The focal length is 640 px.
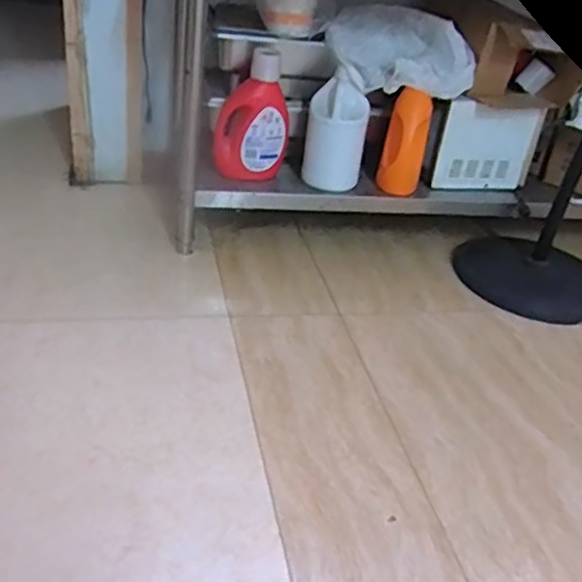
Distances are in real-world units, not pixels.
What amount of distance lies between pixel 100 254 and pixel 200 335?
43.5 cm

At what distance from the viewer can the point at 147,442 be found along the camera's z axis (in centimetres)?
111.8

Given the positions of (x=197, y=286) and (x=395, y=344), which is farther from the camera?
(x=197, y=286)

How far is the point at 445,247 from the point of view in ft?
6.224

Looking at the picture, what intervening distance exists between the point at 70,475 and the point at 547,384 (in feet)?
3.240

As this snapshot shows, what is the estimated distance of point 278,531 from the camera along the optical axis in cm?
100.0

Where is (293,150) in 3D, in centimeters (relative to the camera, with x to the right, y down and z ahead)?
(0.7, -39.2, 178.5)

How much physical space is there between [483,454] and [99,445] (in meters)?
0.700

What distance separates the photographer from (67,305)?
4.735 feet

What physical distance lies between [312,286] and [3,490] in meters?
0.884

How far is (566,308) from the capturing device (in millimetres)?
1665

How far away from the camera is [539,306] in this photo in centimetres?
166.7

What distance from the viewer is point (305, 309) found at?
156.3 centimetres

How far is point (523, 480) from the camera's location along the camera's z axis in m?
1.167

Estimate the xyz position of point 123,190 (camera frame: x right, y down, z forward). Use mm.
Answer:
(-533, -318, 2032)

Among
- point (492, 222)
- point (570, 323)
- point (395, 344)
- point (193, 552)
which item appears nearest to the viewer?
point (193, 552)

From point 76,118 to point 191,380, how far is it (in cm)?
108.1

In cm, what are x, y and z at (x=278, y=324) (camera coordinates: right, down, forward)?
(-2.8, 7.8, 150.2)

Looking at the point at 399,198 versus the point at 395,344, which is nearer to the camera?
the point at 395,344

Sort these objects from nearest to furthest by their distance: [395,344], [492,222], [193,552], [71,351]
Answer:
[193,552] → [71,351] → [395,344] → [492,222]

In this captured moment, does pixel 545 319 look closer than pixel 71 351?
No

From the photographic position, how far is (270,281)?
5.418ft

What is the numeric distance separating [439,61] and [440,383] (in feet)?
2.804
